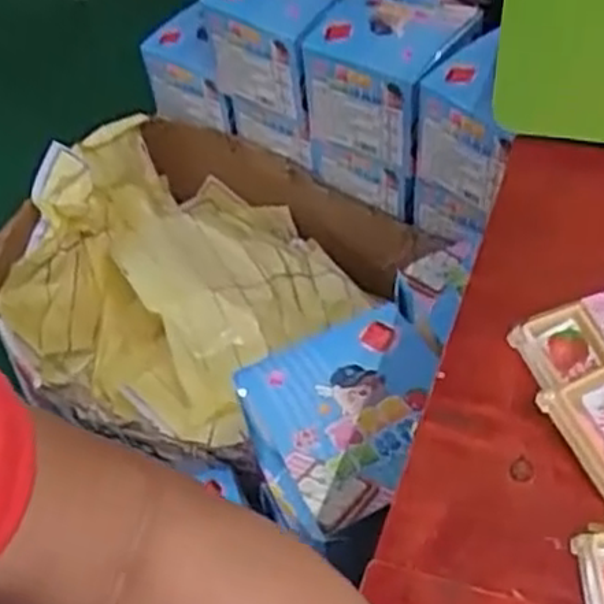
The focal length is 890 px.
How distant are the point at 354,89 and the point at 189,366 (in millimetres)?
395

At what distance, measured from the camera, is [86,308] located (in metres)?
1.315

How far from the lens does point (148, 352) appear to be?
4.192 feet

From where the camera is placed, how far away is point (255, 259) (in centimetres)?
123.5

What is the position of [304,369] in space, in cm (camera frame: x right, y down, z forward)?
(0.3, 5.2, 68.7)

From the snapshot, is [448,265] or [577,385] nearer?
[577,385]

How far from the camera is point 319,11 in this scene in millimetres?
1093

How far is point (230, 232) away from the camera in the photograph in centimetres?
127.1

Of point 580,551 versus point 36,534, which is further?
point 580,551

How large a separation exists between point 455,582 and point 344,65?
741mm

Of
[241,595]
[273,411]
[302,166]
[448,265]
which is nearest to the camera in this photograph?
[241,595]

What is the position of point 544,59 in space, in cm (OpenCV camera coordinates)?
(14.8, -14.7, 54.2)

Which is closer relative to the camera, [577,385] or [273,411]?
[577,385]

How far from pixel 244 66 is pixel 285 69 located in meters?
0.075

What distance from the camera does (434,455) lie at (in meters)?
0.475

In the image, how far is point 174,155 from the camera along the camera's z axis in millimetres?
1380

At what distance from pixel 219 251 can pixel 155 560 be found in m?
0.920

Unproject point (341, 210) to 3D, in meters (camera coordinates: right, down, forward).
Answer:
(0.057, -0.123, 1.230)

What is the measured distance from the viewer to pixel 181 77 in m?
1.304

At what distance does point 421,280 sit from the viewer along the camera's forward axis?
0.763 metres

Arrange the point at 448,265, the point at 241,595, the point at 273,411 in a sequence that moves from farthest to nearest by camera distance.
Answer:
the point at 448,265 → the point at 273,411 → the point at 241,595

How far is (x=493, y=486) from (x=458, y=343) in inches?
3.97

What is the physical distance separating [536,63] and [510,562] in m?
0.308
